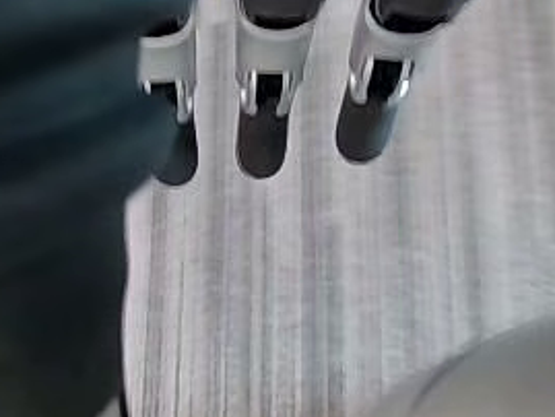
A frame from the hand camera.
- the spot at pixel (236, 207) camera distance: 61 centimeters
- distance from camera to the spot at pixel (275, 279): 59 centimeters
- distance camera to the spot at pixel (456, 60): 57 centimeters
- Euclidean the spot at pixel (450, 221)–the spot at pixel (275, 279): 16 centimeters
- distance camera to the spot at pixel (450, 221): 55 centimeters
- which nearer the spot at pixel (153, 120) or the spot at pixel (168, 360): the spot at pixel (153, 120)
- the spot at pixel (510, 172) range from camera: 54 centimeters
